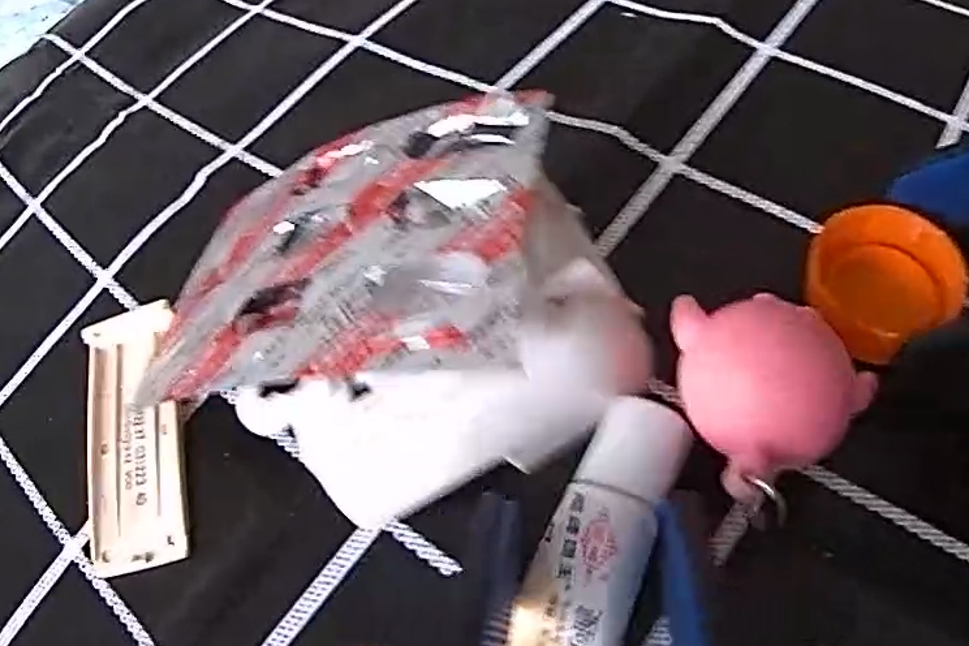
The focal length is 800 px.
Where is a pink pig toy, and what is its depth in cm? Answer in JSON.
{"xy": [767, 377], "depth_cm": 11.8}
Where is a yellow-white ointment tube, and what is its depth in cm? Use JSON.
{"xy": [565, 631], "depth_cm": 11.1}
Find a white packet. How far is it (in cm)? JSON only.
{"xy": [461, 409], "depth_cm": 12.2}
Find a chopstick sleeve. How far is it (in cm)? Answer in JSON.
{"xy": [129, 435], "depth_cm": 14.7}
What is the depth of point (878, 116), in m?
0.177
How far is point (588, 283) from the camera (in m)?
0.130
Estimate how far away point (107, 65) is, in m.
0.225
